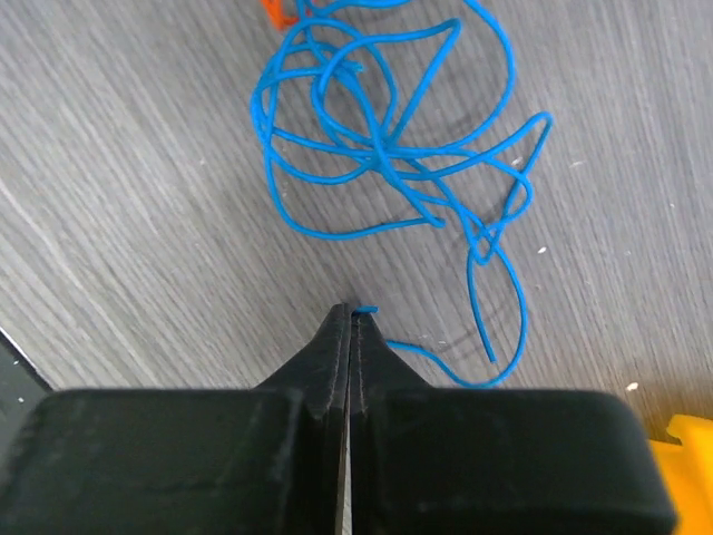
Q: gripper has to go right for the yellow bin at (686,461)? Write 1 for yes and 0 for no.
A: 1
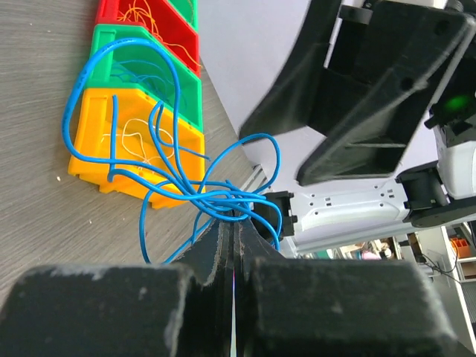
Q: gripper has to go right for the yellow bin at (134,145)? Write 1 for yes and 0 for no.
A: 0
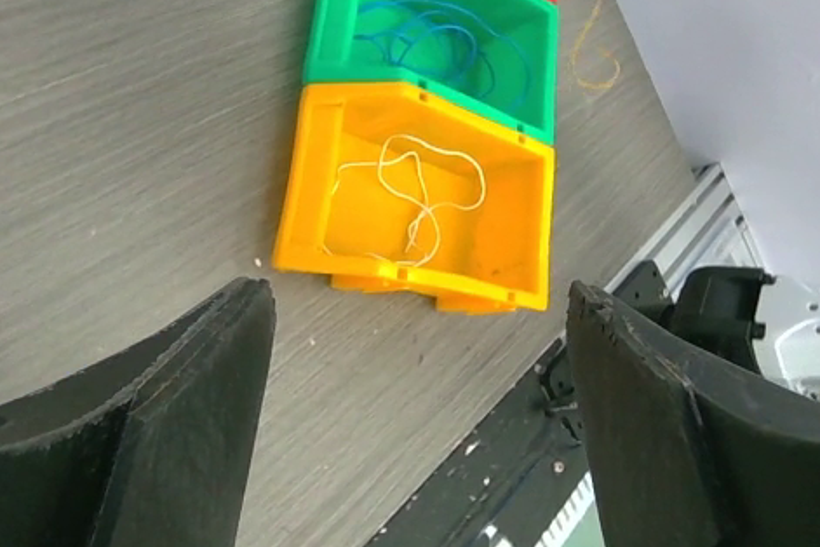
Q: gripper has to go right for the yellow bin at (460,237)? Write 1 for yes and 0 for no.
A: 1
